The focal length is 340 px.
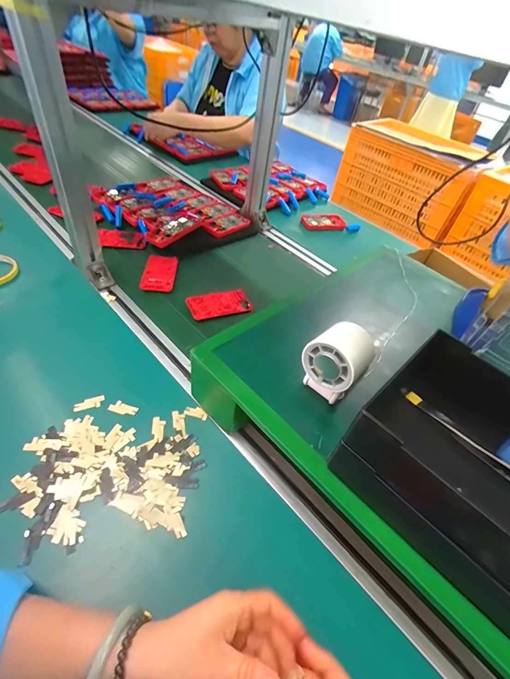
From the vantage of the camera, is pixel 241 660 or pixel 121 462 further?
pixel 121 462

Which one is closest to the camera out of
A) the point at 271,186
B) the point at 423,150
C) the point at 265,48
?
the point at 265,48

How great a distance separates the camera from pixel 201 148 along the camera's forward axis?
3.853 feet

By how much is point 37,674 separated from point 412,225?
1870mm

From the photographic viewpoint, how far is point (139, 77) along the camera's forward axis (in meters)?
1.613

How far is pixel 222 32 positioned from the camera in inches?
40.75

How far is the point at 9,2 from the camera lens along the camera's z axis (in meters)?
0.367

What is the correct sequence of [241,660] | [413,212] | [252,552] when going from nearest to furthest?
1. [241,660]
2. [252,552]
3. [413,212]

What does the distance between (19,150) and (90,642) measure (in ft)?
3.868

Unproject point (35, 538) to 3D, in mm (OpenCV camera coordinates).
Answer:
(-240, 218, 367)

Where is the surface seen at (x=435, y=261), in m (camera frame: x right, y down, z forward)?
(0.451, -0.194, 0.839)

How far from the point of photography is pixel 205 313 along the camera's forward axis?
25.01 inches

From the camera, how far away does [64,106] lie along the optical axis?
453 mm

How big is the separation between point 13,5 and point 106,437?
0.510 m

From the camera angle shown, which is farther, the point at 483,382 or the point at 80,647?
the point at 483,382

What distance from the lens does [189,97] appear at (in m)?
1.239

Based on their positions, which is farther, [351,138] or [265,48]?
[351,138]

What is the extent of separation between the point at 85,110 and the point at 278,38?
0.805m

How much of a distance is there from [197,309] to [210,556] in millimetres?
397

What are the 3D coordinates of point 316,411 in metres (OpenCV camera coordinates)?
(0.073, 0.087, 0.402)

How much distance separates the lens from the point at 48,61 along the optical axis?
0.413m

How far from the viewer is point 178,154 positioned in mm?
1080

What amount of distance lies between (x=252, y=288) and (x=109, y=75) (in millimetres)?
1421
